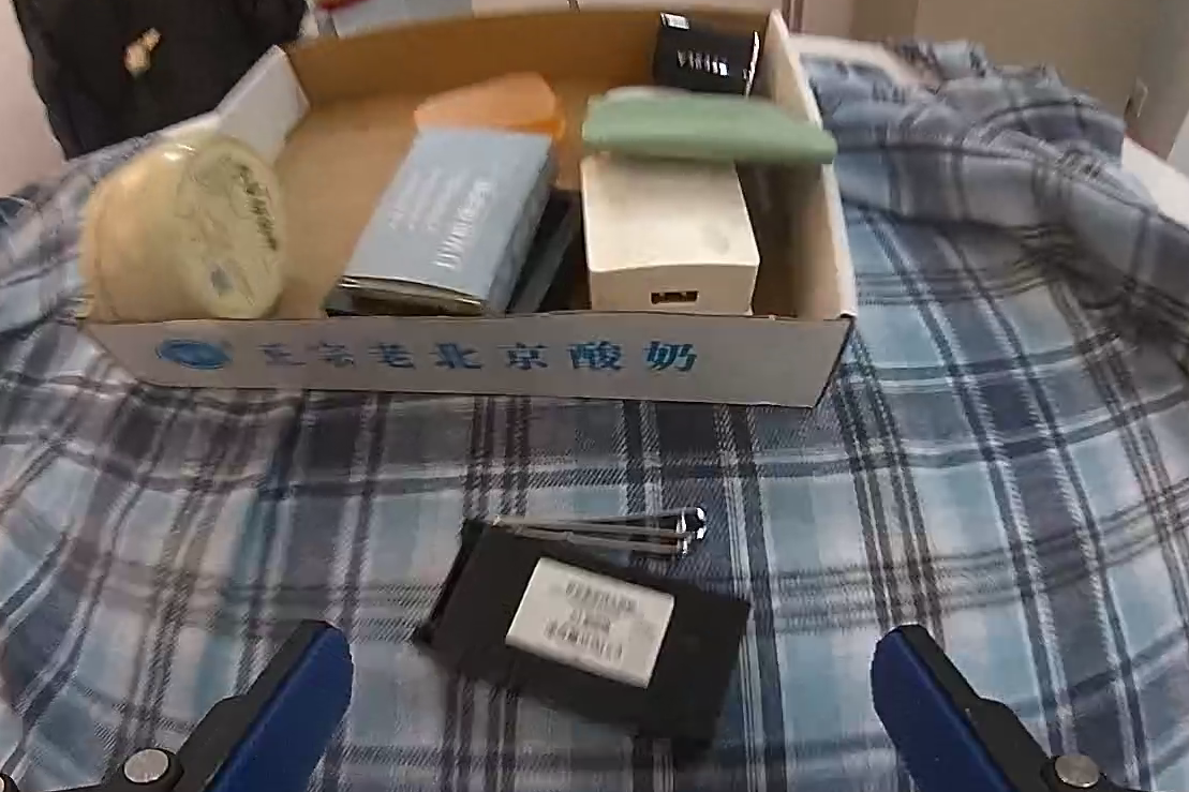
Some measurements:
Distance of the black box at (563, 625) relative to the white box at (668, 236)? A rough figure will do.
My estimate is 0.10 m.

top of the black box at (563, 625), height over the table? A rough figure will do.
It reaches 0.02 m.

